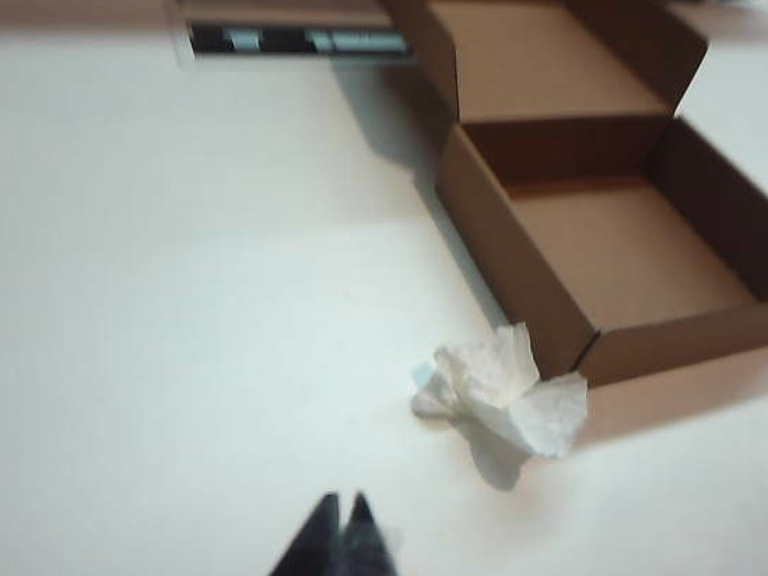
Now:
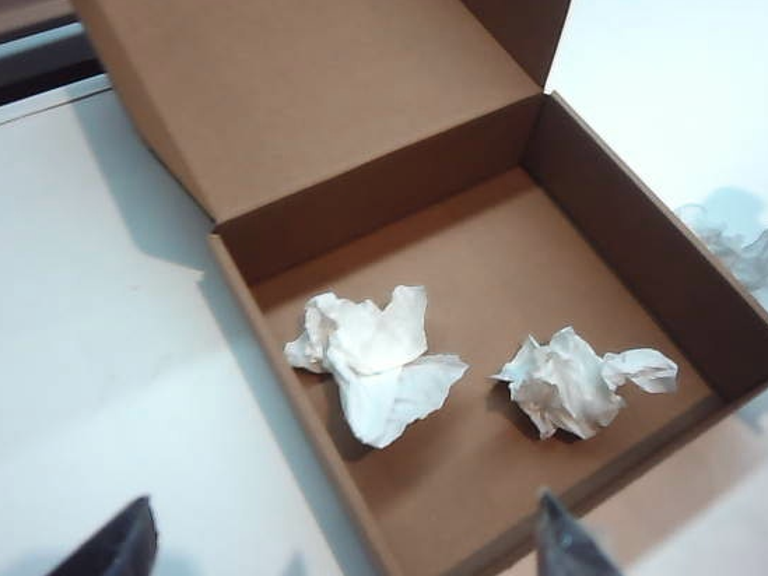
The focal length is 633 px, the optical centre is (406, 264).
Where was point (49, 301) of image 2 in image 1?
[312, 165]
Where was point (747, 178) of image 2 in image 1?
out of view
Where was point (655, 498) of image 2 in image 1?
[735, 381]
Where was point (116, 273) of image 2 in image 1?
[357, 162]
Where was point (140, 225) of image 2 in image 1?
[374, 141]
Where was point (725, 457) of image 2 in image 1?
out of view
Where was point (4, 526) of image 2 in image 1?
[277, 273]
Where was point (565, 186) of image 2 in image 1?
[676, 184]
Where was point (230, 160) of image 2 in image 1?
[465, 95]
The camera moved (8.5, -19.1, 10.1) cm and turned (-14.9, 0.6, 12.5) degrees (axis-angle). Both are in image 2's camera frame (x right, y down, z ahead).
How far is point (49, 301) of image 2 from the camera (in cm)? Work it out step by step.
Match in image 1: (312, 165)
Lens distortion: small
Corrected for the turn = (312, 165) rotated by (14.9, -0.6, -12.5) degrees = (258, 12)
Parallax in y = 12 - 301 = -289 px
Pixels from centre = 12 - 264 = -252 px
Depth = (focal length · move down - pixels from centre · move ahead) / parallax = (633 · (-19.1) - (-252) · 10.1) / (-289) = (-12090.3 - (-2545.2)) / (-289) = -9545.1 / (-289) = 33.0 cm
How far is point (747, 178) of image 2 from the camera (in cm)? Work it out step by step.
Match in image 1: out of view, so can't triangulate
Depth ≈ 41.6 cm
